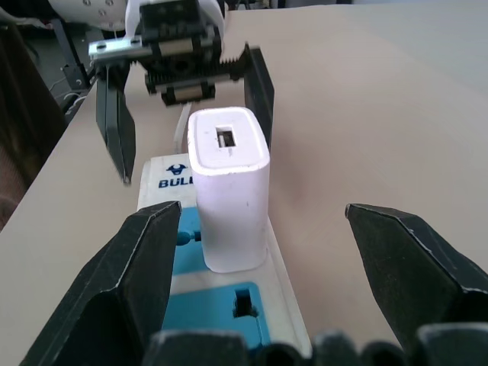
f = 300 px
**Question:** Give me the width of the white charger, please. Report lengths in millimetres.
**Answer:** 22 mm

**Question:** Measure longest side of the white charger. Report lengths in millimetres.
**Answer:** 59 mm

